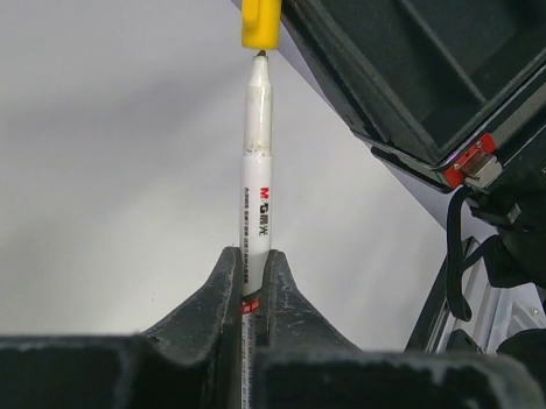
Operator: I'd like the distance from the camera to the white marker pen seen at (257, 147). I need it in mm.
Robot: Around 131 millimeters
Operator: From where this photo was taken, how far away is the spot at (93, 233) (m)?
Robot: Around 0.351 meters
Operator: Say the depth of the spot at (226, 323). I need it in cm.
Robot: Around 8.7 centimeters
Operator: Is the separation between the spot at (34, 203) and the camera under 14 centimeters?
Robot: No
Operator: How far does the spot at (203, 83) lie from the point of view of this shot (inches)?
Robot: Around 20.6 inches
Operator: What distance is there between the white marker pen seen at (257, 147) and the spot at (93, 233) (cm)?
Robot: Around 26.0 centimeters
